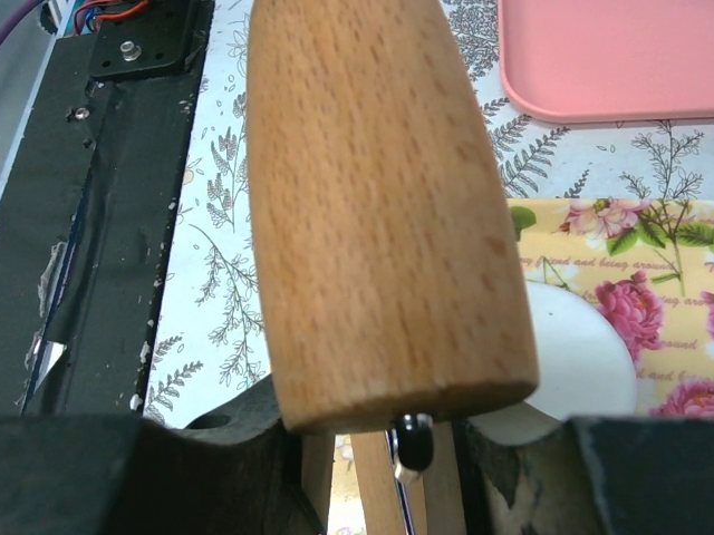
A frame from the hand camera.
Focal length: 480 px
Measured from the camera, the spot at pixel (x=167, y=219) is 0.29 metres away.
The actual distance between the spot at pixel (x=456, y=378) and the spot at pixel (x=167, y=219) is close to 0.26 metres.
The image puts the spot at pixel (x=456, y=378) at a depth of 0.06 metres.
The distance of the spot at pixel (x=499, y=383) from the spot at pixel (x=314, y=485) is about 0.04 metres.
